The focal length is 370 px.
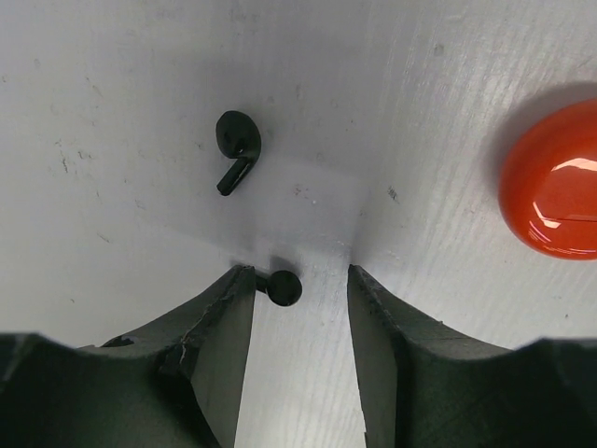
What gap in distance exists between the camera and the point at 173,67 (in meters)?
0.122

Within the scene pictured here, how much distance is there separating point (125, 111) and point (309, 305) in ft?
0.358

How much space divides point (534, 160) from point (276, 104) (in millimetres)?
80

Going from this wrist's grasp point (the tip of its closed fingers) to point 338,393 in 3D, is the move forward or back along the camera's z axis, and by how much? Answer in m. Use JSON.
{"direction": "forward", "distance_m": 0.047}

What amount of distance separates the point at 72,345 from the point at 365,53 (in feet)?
0.741

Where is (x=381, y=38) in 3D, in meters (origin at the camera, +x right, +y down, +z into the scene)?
(0.025, -0.056, 0.107)

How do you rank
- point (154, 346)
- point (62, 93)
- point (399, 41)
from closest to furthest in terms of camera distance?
point (154, 346), point (399, 41), point (62, 93)

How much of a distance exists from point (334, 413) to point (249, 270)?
118 mm

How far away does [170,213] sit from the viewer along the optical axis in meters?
0.153

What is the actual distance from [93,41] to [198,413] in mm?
122

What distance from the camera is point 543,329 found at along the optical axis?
5.96 inches

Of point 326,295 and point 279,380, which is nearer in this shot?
point 326,295

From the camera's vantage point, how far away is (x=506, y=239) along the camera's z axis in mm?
133

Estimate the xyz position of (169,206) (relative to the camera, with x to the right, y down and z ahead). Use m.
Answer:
(-0.054, -0.009, 0.152)

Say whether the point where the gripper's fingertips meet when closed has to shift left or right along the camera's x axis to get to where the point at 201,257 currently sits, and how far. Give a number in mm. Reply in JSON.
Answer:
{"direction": "left", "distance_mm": 44}

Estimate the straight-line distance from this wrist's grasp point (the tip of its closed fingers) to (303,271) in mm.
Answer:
8

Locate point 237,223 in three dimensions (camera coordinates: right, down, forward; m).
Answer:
(-0.025, -0.002, 0.150)

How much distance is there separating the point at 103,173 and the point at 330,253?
9.9 cm

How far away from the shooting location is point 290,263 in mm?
156

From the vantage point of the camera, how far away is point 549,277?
138 millimetres

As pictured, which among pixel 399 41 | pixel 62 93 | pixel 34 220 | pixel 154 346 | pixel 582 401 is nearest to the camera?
pixel 582 401

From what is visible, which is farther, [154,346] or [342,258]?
[342,258]

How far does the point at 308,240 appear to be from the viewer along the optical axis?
0.487 ft

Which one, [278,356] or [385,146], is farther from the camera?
[278,356]

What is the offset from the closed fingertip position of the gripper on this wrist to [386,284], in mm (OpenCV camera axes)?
(37, 6, 4)

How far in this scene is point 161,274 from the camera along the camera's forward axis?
0.173 metres

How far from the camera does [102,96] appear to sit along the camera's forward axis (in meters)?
0.132
